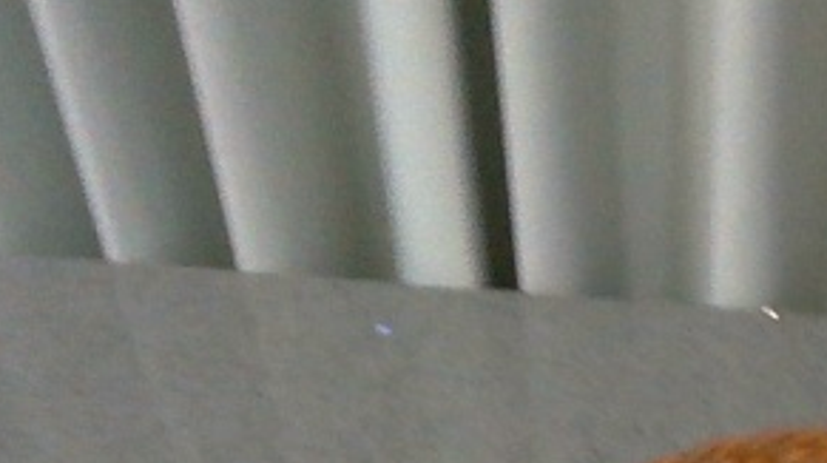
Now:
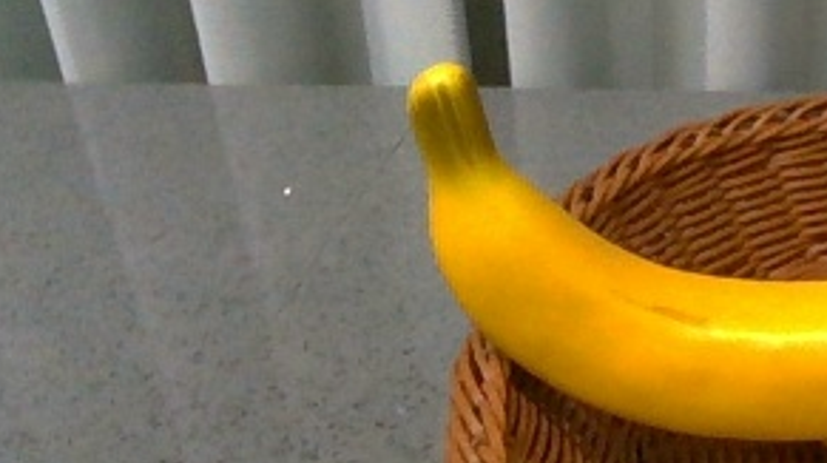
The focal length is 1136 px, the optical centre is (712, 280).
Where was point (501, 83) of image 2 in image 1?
[511, 286]
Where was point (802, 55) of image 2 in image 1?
[813, 266]
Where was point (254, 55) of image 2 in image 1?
[284, 241]
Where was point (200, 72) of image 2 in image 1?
[230, 251]
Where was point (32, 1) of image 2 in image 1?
[84, 174]
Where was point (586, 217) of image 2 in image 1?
out of view
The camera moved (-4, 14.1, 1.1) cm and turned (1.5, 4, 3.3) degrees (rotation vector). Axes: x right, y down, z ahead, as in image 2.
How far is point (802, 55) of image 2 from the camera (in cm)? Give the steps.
In image 1: (813, 266)
Lens distortion: small
With the camera's turn undone = (813, 266) rotated by (-1.5, -4, -3.3) degrees = (733, 292)
Shift in y = 292 - 55 = 237 px
Pixels from centre = 292 - 280 = 12 px
Depth = (focal length * move down - pixels from centre * move ahead) / shift = (1136 * 14.1 - 12 * 1.1) / 237 = (16017.6 - 13.2) / 237 = 16004.4 / 237 = 67.5 cm
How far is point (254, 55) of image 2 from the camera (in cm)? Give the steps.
In image 1: (284, 241)
Lens distortion: small
With the camera's turn undone = (284, 241) rotated by (-1.5, -4, -3.3) degrees = (190, 298)
Shift in y = 298 - 55 = 243 px
Pixels from centre = 298 - 280 = 18 px
Depth = (focal length * move down - pixels from centre * move ahead) / shift = (1136 * 14.1 - 18 * 1.1) / 243 = (16017.6 - 19.8) / 243 = 15997.8 / 243 = 65.8 cm
